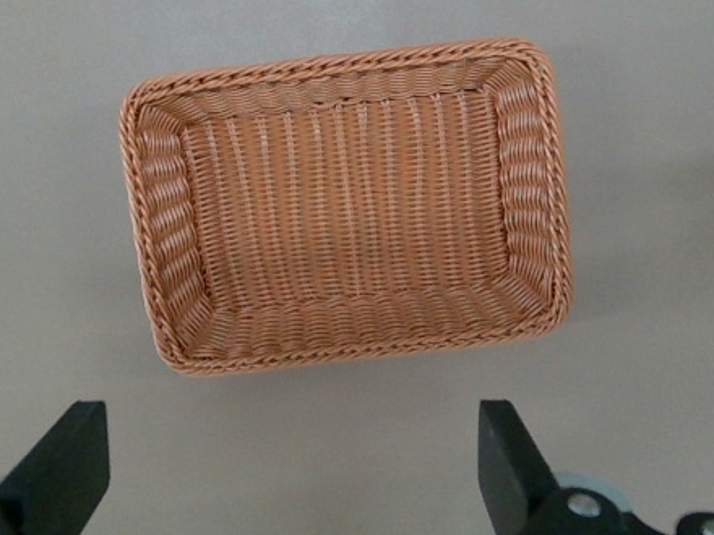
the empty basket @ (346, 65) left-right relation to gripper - right
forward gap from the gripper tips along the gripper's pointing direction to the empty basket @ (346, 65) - 32.5 cm
